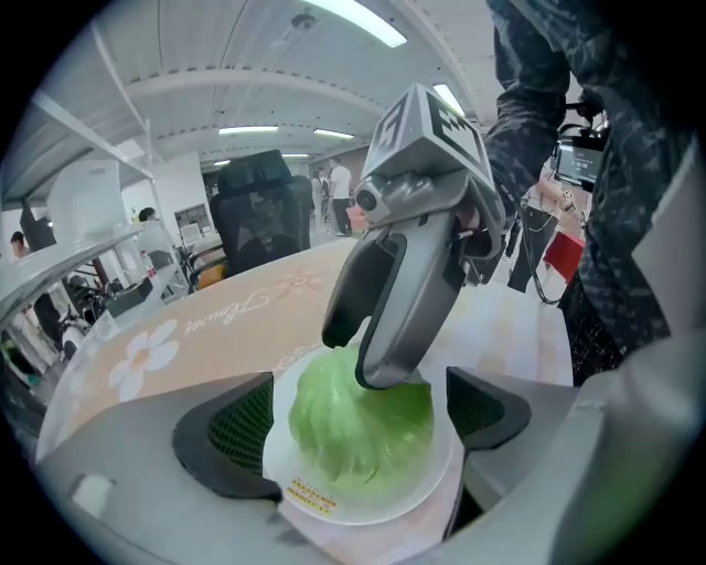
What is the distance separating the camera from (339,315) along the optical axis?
5.72 inches

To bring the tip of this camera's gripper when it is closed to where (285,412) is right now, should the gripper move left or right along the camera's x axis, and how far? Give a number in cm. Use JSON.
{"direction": "left", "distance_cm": 6.7}

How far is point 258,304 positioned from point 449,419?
304 millimetres

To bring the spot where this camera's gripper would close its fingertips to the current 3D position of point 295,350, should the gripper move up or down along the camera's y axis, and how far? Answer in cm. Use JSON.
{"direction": "down", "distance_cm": 2.5}

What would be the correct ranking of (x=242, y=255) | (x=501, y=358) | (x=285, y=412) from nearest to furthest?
(x=285, y=412)
(x=501, y=358)
(x=242, y=255)

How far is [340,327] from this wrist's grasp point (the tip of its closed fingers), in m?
0.044

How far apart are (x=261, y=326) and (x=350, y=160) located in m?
5.038

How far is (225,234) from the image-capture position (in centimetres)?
67.4

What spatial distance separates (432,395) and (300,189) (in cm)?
85.9

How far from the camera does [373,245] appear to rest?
14.2cm

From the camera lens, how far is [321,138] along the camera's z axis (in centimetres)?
361.2

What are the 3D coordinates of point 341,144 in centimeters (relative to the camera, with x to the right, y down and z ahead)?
(-39.8, -396.5, 388.8)

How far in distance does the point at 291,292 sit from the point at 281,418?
0.699ft

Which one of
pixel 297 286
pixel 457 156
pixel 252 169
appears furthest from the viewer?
pixel 252 169

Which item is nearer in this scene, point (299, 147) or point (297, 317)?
point (297, 317)

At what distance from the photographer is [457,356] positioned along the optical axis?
15.8 centimetres

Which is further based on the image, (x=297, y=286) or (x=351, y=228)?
(x=351, y=228)

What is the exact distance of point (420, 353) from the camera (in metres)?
0.089

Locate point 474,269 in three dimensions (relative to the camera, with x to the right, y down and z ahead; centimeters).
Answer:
(10.6, -1.2, 12.9)

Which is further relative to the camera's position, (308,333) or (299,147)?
(299,147)

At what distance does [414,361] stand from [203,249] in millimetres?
1916

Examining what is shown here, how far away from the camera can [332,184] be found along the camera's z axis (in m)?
3.058

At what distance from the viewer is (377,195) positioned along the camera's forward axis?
127 mm

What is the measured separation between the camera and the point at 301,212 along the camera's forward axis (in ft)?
2.427

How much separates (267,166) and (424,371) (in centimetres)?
90.8

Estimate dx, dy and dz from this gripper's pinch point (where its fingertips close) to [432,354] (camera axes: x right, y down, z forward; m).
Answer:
(0.077, 0.025, 0.056)

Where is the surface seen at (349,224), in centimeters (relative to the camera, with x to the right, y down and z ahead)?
(-13.7, -128.3, 347.3)
